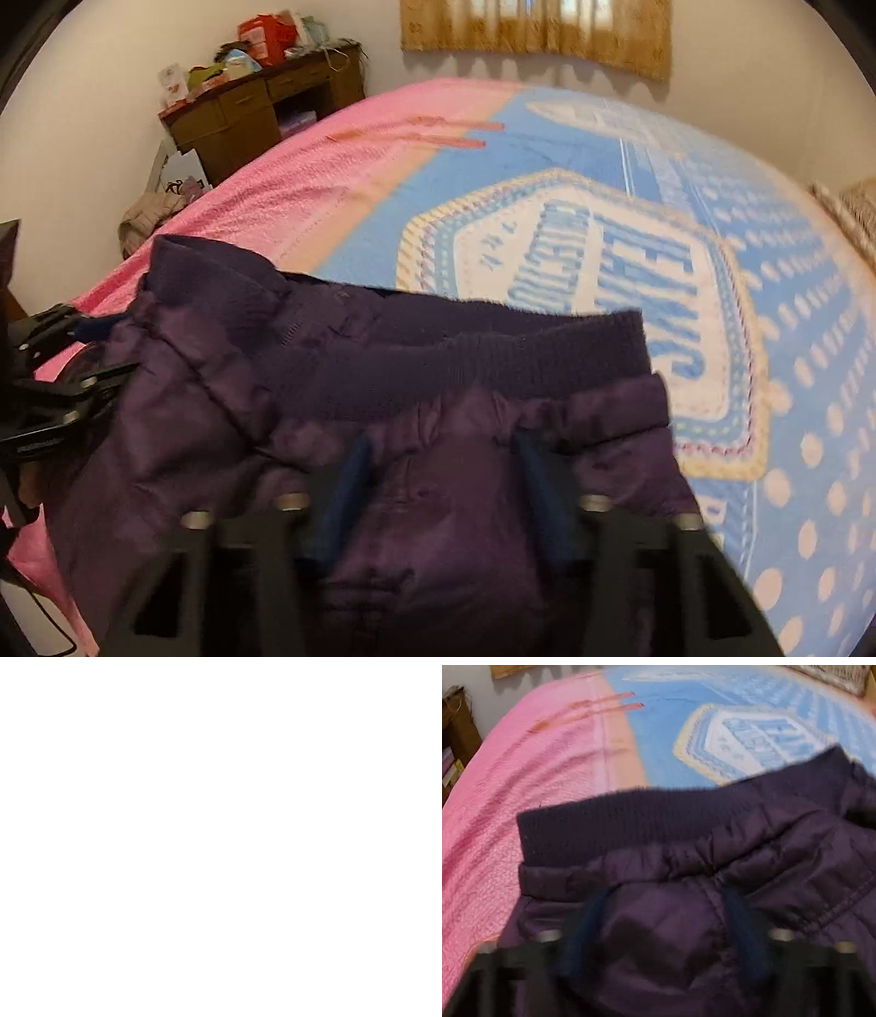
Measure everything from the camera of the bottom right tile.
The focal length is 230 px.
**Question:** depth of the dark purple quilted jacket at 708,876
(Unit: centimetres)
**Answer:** 14.9 cm

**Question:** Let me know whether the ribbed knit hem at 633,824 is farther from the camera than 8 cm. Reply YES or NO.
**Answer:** YES

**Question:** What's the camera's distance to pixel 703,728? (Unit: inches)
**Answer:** 14.0 in

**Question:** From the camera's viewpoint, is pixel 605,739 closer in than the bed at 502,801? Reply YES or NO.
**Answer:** NO

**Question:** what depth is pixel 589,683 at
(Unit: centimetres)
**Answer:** 65.2 cm

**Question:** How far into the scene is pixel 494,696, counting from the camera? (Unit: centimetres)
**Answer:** 122.7 cm

